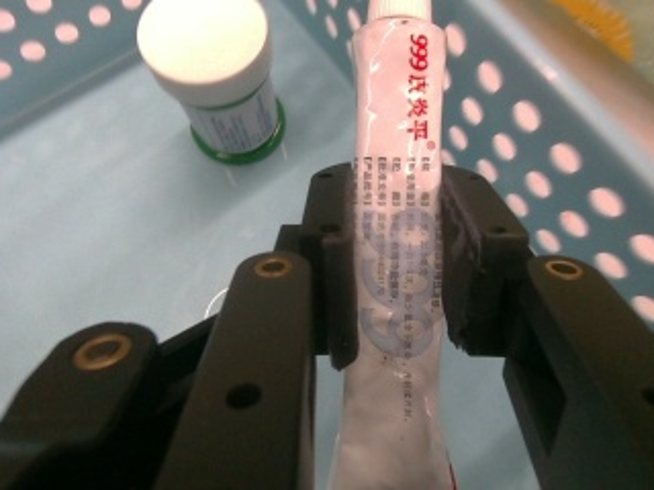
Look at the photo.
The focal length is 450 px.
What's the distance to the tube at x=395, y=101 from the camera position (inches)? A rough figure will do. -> 3 inches
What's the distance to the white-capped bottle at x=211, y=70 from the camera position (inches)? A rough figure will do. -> 5 inches
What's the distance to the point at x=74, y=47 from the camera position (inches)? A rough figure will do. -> 8 inches
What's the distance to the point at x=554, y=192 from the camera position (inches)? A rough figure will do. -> 5 inches
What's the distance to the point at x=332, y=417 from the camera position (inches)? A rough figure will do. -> 6 inches
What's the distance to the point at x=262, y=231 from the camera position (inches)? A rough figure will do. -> 7 inches
